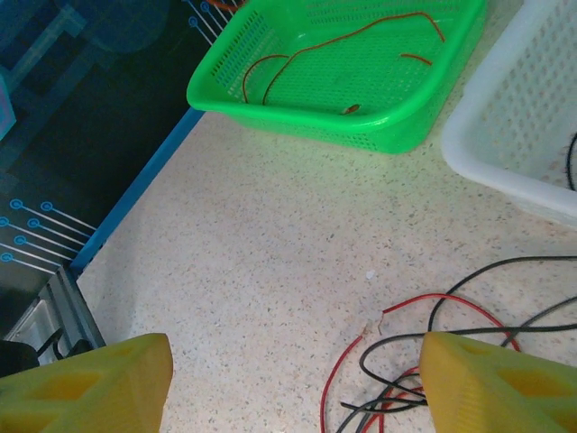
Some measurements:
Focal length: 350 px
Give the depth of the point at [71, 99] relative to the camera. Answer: Seen from the camera, the point at [71, 99] lies at a depth of 22.8 inches.
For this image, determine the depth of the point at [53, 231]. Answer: The range from the camera to the point at [53, 231] is 25.1 inches.
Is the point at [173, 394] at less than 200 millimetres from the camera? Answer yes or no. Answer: No.
